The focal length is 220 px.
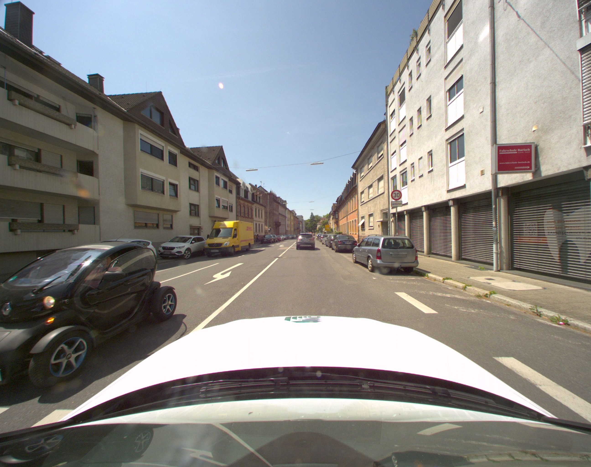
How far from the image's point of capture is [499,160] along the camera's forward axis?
6.14 metres

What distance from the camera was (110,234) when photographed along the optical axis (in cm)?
1422

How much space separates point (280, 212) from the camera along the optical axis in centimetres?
7633

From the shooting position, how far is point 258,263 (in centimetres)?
1124

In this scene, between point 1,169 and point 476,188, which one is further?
point 1,169

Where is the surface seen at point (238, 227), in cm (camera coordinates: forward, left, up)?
(1811, 503, 35)

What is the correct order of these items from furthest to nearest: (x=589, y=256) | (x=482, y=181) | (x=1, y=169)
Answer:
(x=1, y=169) > (x=482, y=181) > (x=589, y=256)

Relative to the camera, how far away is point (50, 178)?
10784 mm

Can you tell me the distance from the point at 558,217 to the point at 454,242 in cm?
391

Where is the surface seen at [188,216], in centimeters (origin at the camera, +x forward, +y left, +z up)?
(2268, 1143, 162)

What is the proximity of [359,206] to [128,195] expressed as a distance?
2342 centimetres

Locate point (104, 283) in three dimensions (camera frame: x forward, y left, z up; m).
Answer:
(3.29, 2.91, -0.75)

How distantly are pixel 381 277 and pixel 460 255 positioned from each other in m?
5.00

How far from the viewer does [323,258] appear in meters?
13.3

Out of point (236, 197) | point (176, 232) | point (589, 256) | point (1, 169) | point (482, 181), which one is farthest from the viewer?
point (236, 197)

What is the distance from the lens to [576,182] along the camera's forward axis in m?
5.40

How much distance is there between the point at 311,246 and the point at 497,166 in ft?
49.9

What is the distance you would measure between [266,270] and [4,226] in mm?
11038

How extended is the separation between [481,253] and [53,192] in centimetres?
1952

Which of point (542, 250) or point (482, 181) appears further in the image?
point (482, 181)

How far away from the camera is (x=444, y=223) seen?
11.1 metres

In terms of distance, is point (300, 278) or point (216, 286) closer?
point (216, 286)

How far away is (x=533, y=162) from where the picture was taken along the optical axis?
239 inches
